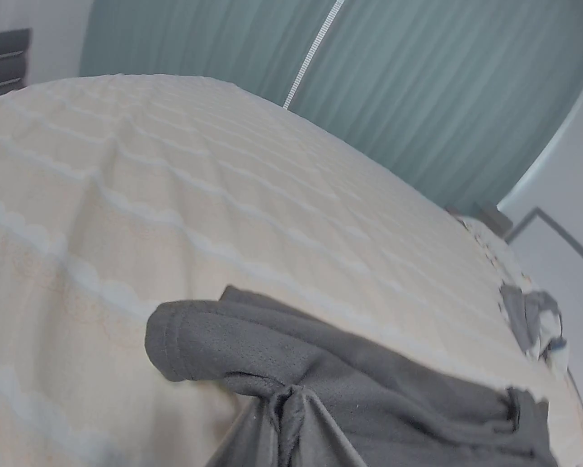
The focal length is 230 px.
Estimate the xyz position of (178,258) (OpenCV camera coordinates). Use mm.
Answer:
(-79, 16, 154)

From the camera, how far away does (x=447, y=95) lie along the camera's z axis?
120.5 centimetres

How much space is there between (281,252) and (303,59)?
1.457 metres

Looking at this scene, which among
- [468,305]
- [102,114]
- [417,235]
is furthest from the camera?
[417,235]

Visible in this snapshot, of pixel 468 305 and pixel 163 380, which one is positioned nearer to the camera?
pixel 163 380

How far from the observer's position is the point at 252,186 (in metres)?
0.286

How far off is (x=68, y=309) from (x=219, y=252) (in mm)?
111

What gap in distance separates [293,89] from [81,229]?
148.8 cm

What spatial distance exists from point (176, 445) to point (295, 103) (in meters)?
1.589

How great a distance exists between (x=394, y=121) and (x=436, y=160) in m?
0.397

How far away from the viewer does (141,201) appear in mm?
176

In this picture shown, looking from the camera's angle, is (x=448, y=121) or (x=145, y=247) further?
(x=448, y=121)

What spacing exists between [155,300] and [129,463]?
0.289 ft

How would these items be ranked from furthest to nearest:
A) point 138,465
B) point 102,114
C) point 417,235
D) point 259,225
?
point 417,235, point 102,114, point 259,225, point 138,465

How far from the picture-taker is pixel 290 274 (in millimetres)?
198

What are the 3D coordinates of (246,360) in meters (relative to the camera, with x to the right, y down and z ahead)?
(-0.019, 0.054, 0.089)

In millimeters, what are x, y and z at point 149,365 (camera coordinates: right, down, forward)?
(-71, 64, 93)

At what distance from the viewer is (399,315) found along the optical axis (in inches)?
9.10

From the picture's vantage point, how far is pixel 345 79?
1.272m

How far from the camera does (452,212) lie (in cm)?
155.7

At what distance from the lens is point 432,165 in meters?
1.461

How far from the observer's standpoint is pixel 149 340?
0.319ft
